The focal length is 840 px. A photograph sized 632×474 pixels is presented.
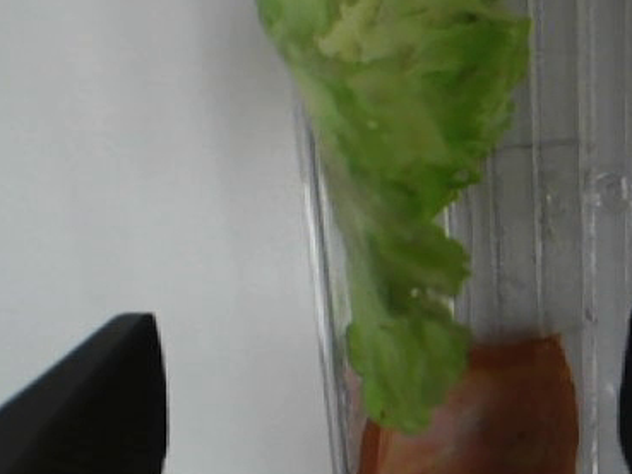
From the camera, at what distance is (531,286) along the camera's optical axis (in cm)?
20.8

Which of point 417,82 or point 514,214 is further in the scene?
point 514,214

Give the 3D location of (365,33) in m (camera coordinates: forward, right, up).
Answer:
(0.158, 0.009, 0.039)

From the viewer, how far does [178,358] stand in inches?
8.82

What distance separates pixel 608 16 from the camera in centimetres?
18.1

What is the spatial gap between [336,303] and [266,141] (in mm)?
45

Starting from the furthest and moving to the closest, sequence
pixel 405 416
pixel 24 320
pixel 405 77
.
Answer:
pixel 24 320 → pixel 405 77 → pixel 405 416

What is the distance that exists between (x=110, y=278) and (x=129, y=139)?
36mm

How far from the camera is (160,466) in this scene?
122mm

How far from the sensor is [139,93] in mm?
198

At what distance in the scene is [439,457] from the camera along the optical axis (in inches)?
8.70

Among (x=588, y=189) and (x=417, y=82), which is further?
(x=588, y=189)

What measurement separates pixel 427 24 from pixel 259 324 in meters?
0.090

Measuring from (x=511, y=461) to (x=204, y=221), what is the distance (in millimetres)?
98

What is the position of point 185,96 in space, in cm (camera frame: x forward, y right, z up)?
(19.7, -3.0, 3.3)

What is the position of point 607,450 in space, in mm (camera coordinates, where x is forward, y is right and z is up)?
(224, 76, -56)

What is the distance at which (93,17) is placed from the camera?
192 millimetres

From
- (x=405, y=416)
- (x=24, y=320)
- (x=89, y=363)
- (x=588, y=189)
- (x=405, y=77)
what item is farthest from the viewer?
(x=24, y=320)

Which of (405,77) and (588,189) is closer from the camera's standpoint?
(405,77)

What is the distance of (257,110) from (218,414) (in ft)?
0.272

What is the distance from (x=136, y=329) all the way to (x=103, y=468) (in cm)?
1.8

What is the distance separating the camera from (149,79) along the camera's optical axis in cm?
19.6

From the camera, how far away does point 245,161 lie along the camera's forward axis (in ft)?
0.662
